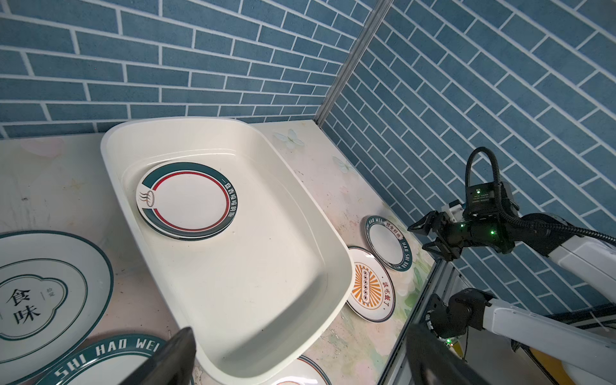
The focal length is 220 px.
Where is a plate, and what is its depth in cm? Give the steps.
Location: (56, 274)
Edge pixels: (56, 231), (56, 363)
Apparent span = 363 - 231 = 132 px
Physical span ~ 16.6 cm
Distance = focal length * physical span / apparent span = 220 * 16.6 / 132 = 27.7 cm
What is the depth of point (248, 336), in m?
0.357
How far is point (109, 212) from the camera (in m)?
0.374
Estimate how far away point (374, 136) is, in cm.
85.4
